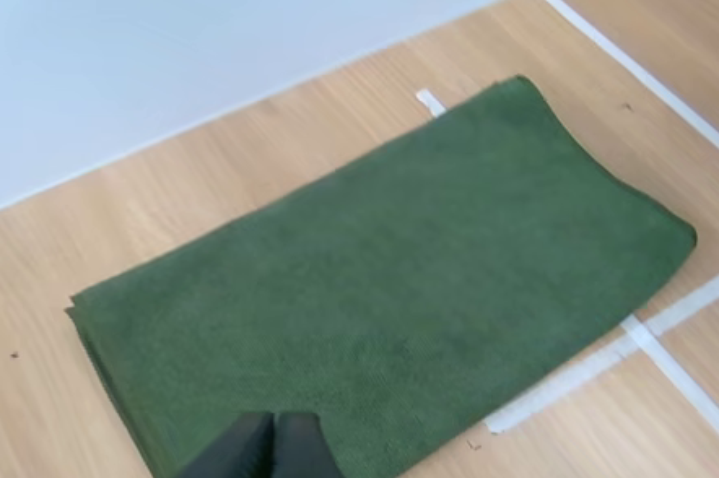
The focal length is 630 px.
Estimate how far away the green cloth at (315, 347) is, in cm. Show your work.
Physical size ≈ 35.6 cm
Edges: (135, 438), (632, 188)
Size in the image = √((632 - 135)² + (438 - 188)²) = 556 px
Distance = focal length · physical size / size in the image = 630 · 35.6 / 556 = 40.3 cm
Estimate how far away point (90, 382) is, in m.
0.378
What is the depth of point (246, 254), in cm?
41.3
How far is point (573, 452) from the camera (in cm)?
35.8
